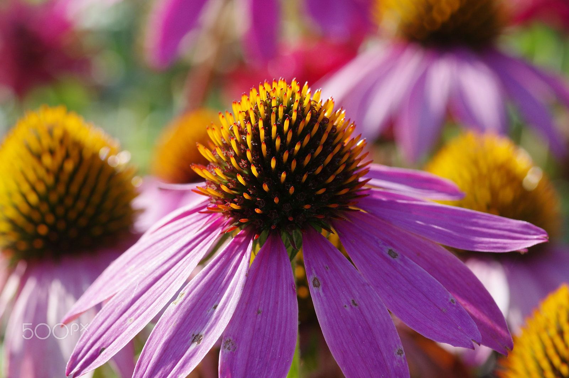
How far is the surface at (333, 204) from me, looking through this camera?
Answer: About 15.4 centimetres.
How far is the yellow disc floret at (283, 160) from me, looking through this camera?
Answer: About 15.5 centimetres.
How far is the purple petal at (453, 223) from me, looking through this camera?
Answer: About 15.7 centimetres.
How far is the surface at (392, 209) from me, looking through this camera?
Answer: About 16.1 centimetres.
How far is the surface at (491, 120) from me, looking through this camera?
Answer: About 23.1 centimetres.
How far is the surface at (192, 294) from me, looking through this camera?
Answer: About 14.3 centimetres.
